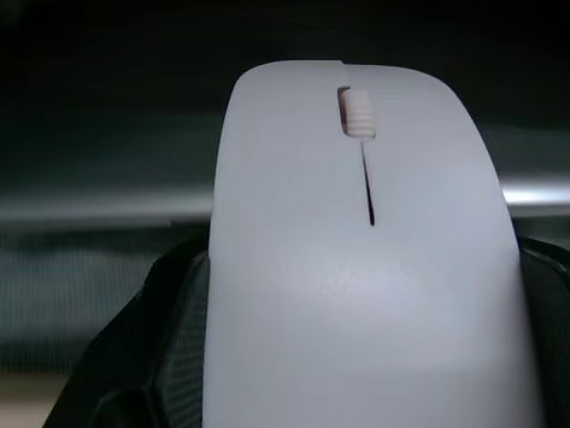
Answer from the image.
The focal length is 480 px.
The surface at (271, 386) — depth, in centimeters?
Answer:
about 7.2 cm
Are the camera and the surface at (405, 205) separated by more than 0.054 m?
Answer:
yes
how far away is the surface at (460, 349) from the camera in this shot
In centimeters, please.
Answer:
about 7.4 cm
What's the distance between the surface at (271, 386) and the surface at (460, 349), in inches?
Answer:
about 1.2 in
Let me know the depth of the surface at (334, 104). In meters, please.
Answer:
about 0.101 m
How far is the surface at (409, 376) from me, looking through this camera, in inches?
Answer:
about 2.8 in
